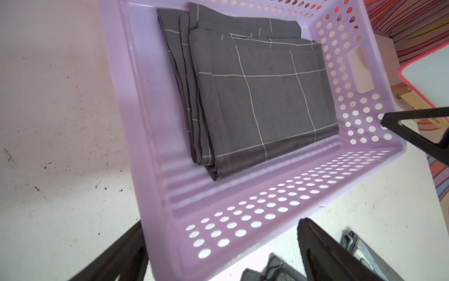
(1) How far the fingers are from the basket near x=187, y=206 in meters?
Solution: Approximately 0.085 m
